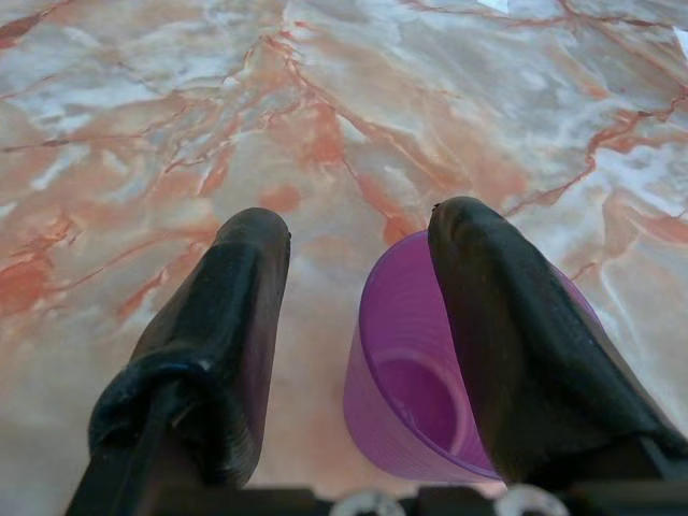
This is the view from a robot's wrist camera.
depth from camera for point (660, 266)
Give it in mm.
~272 millimeters.
depth from camera for point (312, 131)
Give it in mm.
~289 millimeters.
depth from camera for point (27, 36)
Give it in mm.
~298 millimeters.
depth from camera for point (487, 44)
Give it in mm.
~418 millimeters.
depth from camera for point (372, 464)
Give it in mm.
~173 millimeters.
depth from camera for point (122, 459)
Give it in mm.
~61 millimeters.
